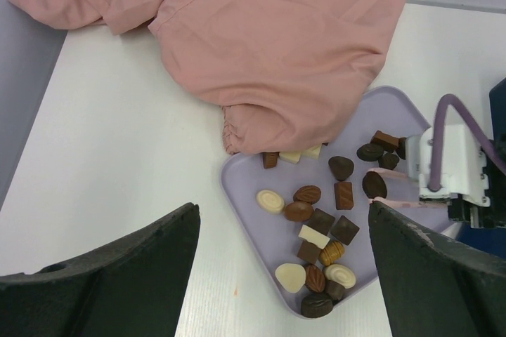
**Question:** Pushed sideways the long way to the frame's border, which border does the lilac tray at <386, 112> hit, right or left?
(A) left
(B) right
**Answer:** (A) left

**Question:** Sorting the image centre and the lilac tray at <386, 112> by x descending, which comes first, the centre or the object?
(A) the object
(B) the centre
**Answer:** (A) the object

